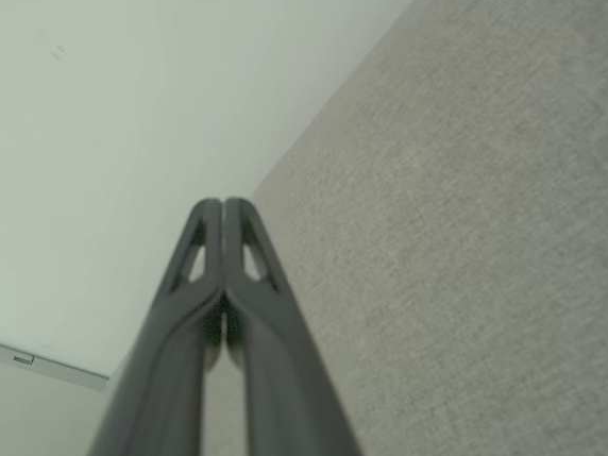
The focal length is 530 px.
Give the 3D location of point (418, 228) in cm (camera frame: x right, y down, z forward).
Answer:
(5.6, -0.1, 27.4)

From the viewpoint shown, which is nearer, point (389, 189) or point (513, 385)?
point (513, 385)

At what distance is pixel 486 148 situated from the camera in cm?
25.7

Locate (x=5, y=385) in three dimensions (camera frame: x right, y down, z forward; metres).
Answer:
(-0.591, 0.318, 0.982)

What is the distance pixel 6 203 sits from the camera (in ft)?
2.37

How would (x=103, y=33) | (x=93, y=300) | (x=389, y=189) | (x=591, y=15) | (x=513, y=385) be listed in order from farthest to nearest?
(x=93, y=300)
(x=103, y=33)
(x=389, y=189)
(x=591, y=15)
(x=513, y=385)

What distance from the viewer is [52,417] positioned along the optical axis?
3.303 feet

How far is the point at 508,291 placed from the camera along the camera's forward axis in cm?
21.9

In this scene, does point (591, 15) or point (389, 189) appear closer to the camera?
point (591, 15)

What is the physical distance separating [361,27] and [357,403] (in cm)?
45.0

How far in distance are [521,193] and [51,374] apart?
106.3 cm

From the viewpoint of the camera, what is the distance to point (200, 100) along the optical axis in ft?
2.07

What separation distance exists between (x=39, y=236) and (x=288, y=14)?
0.51 meters

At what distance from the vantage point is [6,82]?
1.957 ft

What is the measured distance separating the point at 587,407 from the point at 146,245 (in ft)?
2.29

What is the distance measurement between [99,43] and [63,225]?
31.3 cm

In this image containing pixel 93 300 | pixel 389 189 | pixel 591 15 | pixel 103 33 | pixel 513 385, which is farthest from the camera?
pixel 93 300

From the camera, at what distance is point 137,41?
0.58 metres

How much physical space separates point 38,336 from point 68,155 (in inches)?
17.41

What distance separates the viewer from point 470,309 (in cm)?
22.9

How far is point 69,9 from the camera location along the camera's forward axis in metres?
0.54

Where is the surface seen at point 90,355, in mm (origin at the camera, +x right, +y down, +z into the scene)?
(-414, 251, 986)

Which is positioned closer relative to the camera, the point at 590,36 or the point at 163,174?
the point at 590,36
